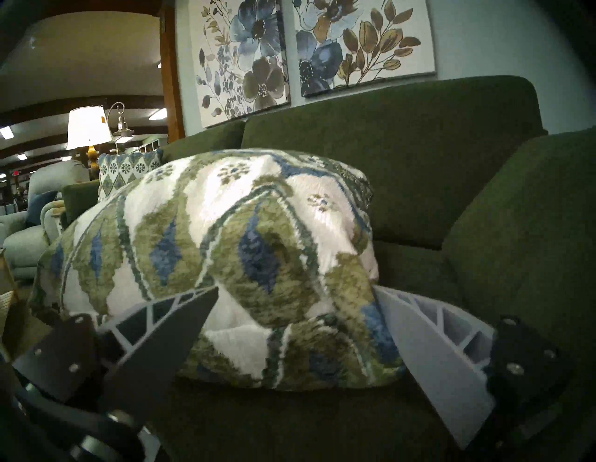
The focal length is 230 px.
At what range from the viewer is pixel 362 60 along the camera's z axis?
2.819ft

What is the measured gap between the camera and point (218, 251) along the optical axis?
14.4 cm

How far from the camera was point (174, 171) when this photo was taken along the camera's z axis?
0.614 feet

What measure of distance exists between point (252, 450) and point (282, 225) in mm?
185

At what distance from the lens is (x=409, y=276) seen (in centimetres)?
39.5

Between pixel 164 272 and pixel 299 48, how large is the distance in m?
1.243

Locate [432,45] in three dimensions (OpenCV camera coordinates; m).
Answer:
(0.516, -0.684, 0.692)

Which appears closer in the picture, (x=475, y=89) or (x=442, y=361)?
(x=442, y=361)

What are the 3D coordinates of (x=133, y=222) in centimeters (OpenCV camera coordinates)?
(-12.8, -0.5, 16.9)

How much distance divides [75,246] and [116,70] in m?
4.240

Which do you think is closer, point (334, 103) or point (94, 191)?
point (334, 103)

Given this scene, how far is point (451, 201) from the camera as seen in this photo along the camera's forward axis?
1.619 ft

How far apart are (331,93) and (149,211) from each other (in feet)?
3.519

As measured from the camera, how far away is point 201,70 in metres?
1.430

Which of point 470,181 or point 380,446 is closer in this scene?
point 380,446

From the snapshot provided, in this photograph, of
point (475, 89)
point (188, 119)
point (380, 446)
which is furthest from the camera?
point (188, 119)

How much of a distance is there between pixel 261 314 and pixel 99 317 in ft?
0.476

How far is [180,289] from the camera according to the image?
15.0cm

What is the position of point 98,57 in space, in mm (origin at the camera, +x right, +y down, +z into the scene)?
(-2524, -2212, 2161)

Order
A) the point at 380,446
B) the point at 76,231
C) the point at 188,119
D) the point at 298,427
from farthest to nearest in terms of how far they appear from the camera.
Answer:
the point at 188,119 → the point at 76,231 → the point at 298,427 → the point at 380,446

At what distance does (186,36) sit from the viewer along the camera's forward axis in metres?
1.483

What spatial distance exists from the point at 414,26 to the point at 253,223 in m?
1.066

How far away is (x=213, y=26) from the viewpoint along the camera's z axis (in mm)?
1244
